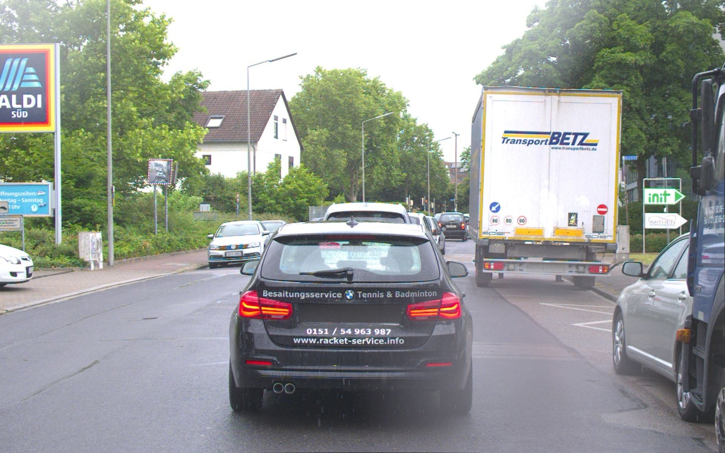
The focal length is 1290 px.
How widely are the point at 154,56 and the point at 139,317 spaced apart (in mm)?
30349

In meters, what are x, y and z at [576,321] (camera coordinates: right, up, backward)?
(3.15, -1.44, -18.89)

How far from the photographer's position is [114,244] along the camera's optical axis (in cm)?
3633

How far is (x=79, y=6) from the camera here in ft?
154

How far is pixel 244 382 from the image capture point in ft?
28.2

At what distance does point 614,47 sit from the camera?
179ft

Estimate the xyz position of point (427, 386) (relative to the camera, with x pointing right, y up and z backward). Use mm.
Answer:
(445, -1082, -8574)

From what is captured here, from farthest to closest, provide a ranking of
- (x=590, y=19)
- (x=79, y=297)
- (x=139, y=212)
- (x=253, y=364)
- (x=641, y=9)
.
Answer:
1. (x=590, y=19)
2. (x=641, y=9)
3. (x=139, y=212)
4. (x=79, y=297)
5. (x=253, y=364)

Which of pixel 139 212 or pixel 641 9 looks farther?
pixel 641 9

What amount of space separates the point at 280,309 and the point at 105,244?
27600mm

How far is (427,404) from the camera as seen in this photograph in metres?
8.55

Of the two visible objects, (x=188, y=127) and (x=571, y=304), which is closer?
(x=571, y=304)

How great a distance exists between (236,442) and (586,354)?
6.56m

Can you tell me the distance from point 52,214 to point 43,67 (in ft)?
13.5

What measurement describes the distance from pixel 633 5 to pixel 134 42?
20879mm

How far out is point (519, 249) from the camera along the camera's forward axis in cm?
2377

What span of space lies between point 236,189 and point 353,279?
232 ft

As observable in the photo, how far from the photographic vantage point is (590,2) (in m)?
53.4

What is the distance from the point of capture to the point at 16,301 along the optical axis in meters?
23.4

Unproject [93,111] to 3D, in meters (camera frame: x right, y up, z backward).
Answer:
(-9.56, 3.91, -46.38)

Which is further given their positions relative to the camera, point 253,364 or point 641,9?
point 641,9

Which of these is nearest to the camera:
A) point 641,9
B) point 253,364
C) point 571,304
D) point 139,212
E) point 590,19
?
point 253,364

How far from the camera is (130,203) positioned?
45.9 meters
